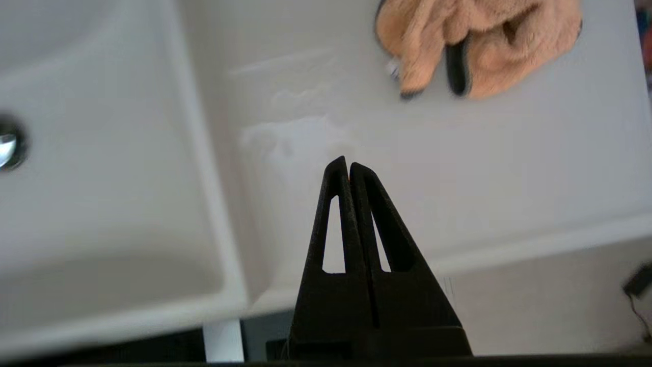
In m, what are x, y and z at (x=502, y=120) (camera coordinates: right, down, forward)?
(0.158, -0.059, 0.296)

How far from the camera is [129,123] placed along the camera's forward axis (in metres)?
0.355

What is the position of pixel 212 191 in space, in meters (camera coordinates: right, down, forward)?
(-0.094, 0.005, 0.266)

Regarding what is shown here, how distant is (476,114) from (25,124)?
0.517m

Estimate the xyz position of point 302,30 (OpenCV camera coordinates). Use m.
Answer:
(-0.023, -0.141, 0.299)

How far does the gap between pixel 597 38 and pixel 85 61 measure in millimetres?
490

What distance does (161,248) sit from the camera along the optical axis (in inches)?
13.81

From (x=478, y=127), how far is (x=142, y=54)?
0.330 meters

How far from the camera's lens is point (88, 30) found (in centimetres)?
30.4

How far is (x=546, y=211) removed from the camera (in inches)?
11.75

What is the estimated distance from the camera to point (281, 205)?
31.7cm

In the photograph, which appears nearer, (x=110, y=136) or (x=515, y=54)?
(x=515, y=54)

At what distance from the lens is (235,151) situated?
31.2 cm

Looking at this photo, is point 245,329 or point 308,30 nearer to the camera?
point 308,30

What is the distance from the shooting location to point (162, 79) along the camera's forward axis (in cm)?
32.8

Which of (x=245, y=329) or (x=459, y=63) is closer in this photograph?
(x=459, y=63)

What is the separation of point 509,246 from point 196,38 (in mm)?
338

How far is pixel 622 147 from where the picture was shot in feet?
0.950

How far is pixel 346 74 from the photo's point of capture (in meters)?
0.300

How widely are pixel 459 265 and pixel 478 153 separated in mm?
106

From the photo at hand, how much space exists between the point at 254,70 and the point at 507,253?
290mm
